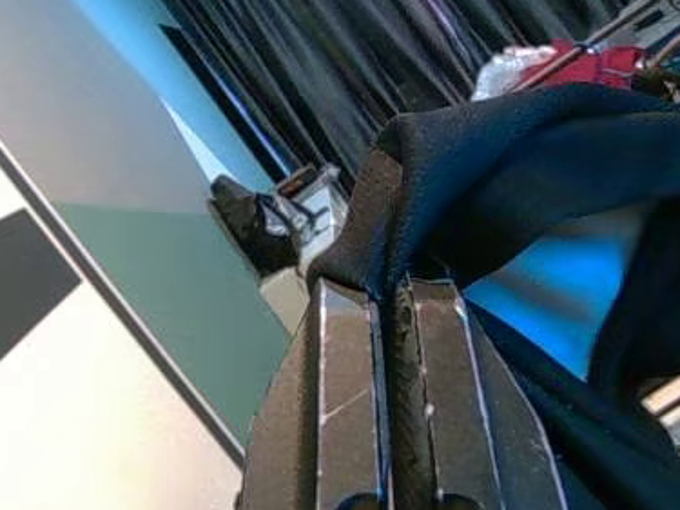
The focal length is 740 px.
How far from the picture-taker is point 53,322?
1.323 m

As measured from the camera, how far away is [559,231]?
127 millimetres

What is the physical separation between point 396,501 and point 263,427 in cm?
1.5

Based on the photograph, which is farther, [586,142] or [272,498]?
[586,142]

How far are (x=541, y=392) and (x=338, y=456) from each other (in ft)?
0.170

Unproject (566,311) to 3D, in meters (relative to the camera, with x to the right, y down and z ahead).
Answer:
(0.039, 0.009, 0.130)

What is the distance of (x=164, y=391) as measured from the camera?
4.989 ft

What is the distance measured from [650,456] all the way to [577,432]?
0.011m

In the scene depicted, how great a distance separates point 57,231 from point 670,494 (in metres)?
1.562

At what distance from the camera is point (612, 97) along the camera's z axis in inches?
4.68

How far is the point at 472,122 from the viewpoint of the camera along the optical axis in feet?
0.353

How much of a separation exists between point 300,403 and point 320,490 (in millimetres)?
11

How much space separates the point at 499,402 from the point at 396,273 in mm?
23

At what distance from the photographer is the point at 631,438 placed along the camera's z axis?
0.111m

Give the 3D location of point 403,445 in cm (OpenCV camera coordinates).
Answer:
(0.6, 1.8, 7.4)

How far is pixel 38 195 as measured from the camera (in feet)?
5.048

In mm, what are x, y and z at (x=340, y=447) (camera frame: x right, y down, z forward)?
(0, 17, 69)

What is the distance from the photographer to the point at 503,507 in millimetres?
65

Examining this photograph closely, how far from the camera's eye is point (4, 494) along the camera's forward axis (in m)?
0.999
